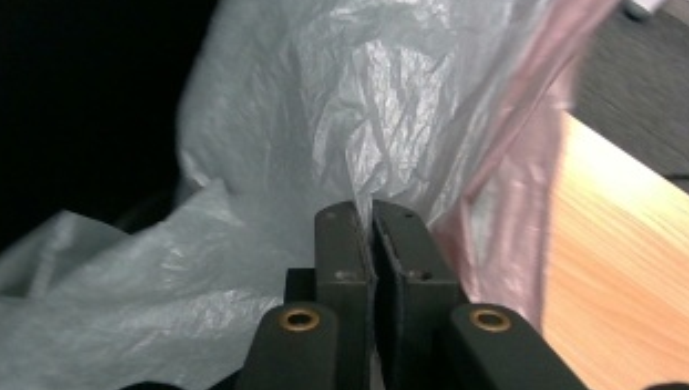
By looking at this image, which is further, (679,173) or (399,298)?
(679,173)

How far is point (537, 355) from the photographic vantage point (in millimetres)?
63

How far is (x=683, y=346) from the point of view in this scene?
402 millimetres

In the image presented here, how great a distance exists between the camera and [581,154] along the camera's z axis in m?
0.471

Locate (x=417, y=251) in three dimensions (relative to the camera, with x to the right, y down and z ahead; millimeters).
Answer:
(13, 10, 87)

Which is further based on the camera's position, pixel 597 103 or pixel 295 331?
pixel 597 103

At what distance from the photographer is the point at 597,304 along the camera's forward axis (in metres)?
0.409

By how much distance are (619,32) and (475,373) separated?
162.5 cm

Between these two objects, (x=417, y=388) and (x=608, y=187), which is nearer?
(x=417, y=388)

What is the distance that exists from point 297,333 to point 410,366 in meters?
0.023

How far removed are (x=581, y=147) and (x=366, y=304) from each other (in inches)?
18.00

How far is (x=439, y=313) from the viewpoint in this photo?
0.078 m

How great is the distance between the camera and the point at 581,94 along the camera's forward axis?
4.298 feet

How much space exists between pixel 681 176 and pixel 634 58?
1.187 feet

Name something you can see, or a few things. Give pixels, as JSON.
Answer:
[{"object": "crinkled translucent grey bag", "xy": [340, 91]}]

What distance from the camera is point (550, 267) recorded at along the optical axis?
1.377 feet

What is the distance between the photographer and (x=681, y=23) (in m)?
1.454

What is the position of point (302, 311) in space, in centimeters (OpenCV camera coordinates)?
(-0.6, 1.8, 7.2)
